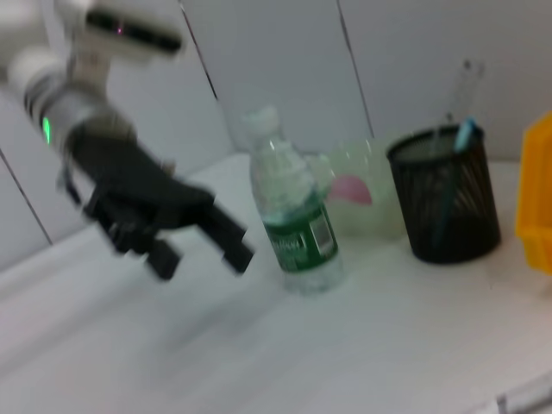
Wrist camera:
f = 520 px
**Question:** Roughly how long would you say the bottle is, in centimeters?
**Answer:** 17.6 centimeters

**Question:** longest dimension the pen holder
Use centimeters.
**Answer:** 12.2 centimeters

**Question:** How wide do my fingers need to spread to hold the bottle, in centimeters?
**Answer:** 5.6 centimeters

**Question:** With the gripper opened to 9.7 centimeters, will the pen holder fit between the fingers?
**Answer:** Yes

